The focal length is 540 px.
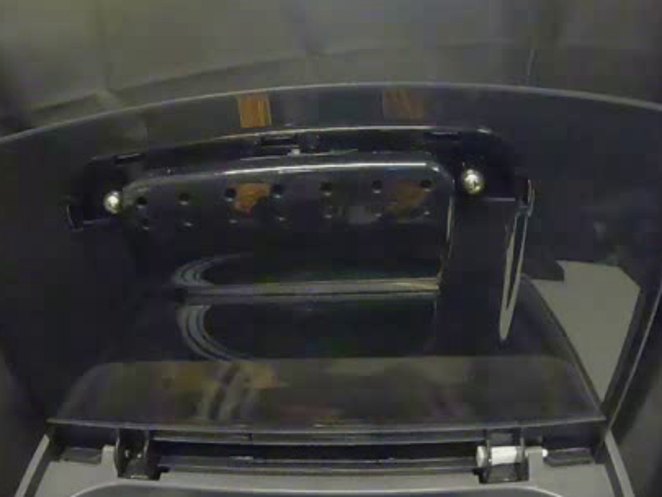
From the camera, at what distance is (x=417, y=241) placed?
23.3 centimetres

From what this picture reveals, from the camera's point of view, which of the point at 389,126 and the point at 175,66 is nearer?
the point at 389,126

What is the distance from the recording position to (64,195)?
23.6cm

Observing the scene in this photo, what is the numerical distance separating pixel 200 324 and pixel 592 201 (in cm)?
20.6

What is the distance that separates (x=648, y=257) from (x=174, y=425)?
0.296 metres

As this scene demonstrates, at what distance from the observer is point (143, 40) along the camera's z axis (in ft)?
2.387

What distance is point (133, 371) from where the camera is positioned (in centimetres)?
29.6

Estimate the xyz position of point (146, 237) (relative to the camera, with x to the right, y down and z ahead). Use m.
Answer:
(-0.086, -0.007, 0.240)

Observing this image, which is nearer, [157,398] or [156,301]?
[156,301]

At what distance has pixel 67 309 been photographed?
0.276 m

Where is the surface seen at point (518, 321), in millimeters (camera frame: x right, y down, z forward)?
(95, 40, 257)

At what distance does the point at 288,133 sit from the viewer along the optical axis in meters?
0.213

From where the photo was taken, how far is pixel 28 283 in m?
0.270

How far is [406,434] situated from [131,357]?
17.2cm

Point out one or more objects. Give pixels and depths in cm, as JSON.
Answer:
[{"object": "handle bar", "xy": [280, 183], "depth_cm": 21.9}]

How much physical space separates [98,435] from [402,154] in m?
0.287

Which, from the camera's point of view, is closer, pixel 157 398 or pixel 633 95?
pixel 157 398

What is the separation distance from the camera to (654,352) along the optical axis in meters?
0.937
